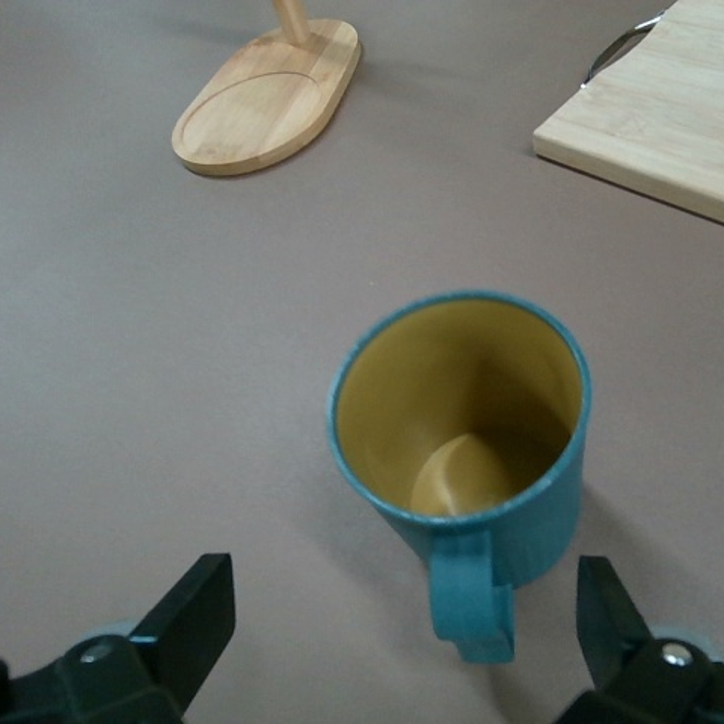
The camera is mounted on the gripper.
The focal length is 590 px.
- how should u move the fingers to reach the handle near (x=472, y=610) (side, height, depth)
- right: 0.7 inches, then down: 0.1 inches, then back: 0.4 inches
- how should u move the fingers to reach the cup near (x=459, y=403) (side, height, depth)
- right: 0.7 inches, then up: 1.5 inches, then forward: 3.6 inches
